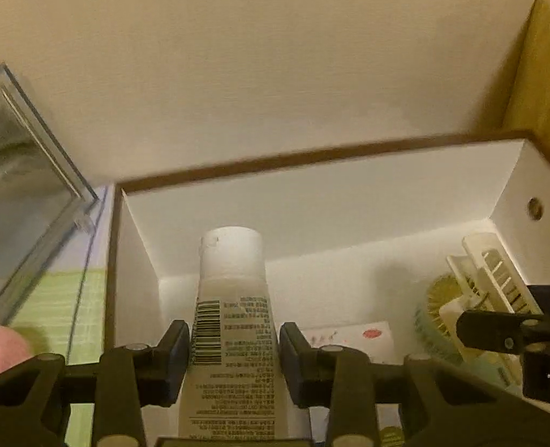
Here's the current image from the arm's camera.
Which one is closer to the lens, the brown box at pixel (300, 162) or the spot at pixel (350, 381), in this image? the spot at pixel (350, 381)
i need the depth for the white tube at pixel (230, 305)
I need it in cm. 14.5 centimeters
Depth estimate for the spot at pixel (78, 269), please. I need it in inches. 13.7 inches
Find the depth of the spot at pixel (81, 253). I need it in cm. 36.0 centimeters
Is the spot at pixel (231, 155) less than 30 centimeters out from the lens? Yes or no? no
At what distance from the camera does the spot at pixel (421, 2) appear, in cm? 32.9 centimeters
